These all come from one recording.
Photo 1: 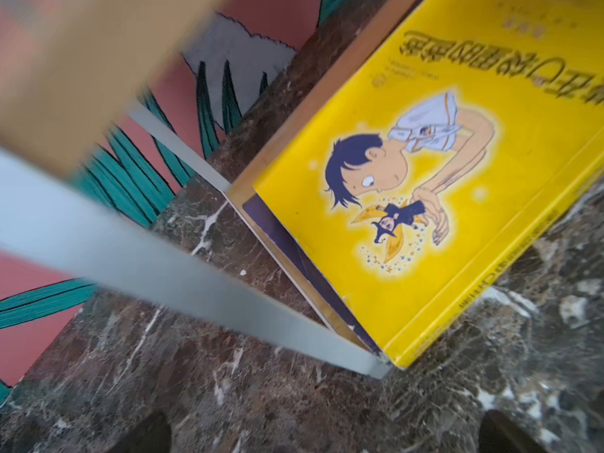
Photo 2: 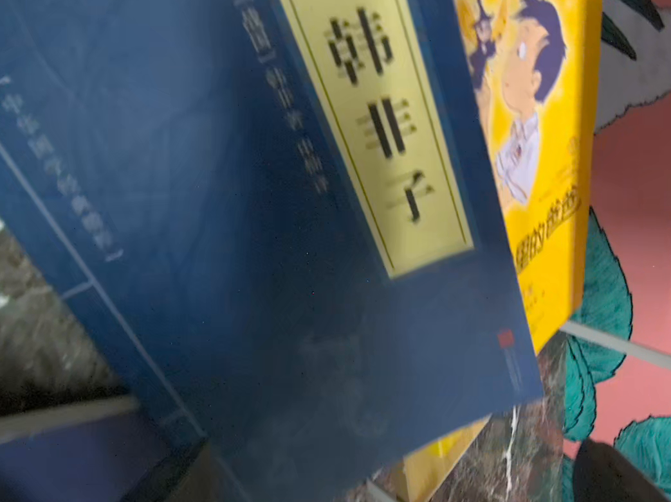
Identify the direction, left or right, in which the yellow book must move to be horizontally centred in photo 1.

Left.

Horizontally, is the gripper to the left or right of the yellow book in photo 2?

Left.

